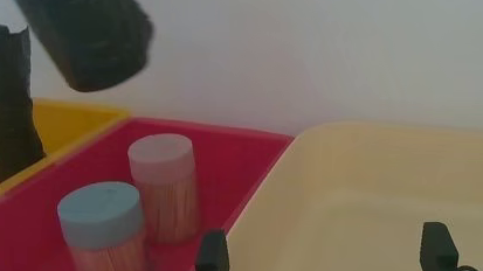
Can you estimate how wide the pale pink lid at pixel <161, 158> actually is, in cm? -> 4.7 cm
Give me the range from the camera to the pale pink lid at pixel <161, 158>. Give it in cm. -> 34.7 cm
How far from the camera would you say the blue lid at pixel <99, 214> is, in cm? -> 28.0 cm
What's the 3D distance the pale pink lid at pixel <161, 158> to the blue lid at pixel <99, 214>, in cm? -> 7.7 cm
